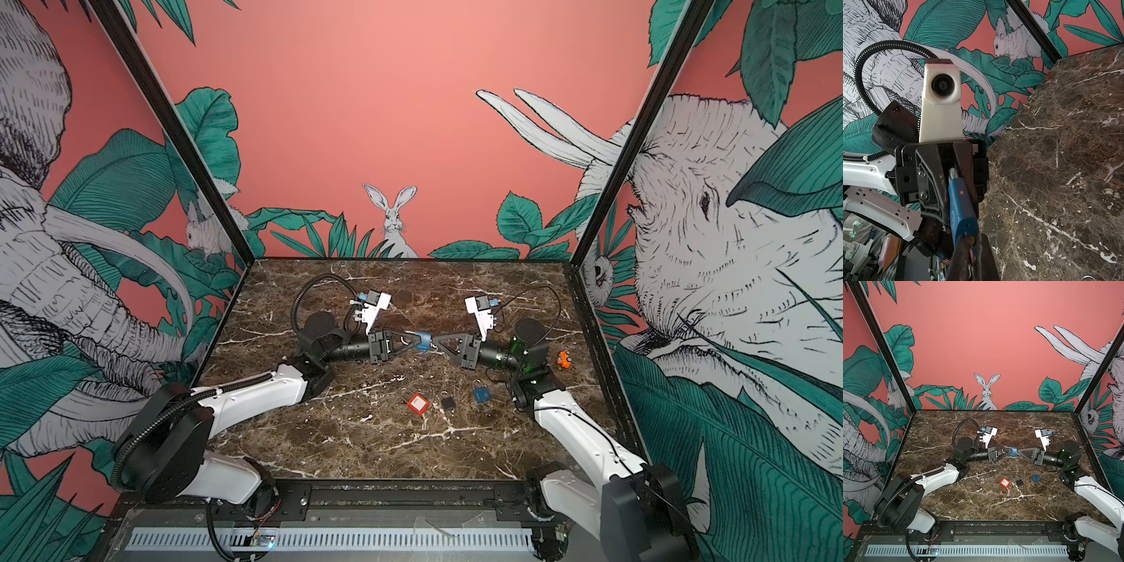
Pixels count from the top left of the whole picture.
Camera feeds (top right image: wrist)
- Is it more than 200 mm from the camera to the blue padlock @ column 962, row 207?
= no
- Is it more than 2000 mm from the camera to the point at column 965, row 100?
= no
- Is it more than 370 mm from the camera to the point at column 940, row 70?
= no
